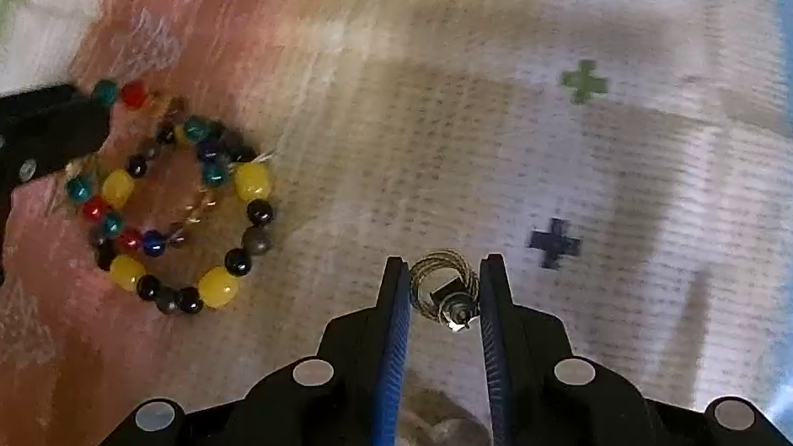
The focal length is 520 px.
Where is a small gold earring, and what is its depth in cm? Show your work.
Pixel: (444, 292)
Opposite edges: (440, 249), (448, 329)
Span in pixels = √((448 − 440)² + (329 − 249)²) = 80 px
True span ≈ 2.0 cm
Distance from the camera = focal length × true span / span in pixels = 520 × 2.0 / 80 = 13.0 cm
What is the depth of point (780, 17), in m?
0.19
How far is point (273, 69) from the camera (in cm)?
19.1
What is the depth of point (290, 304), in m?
0.16
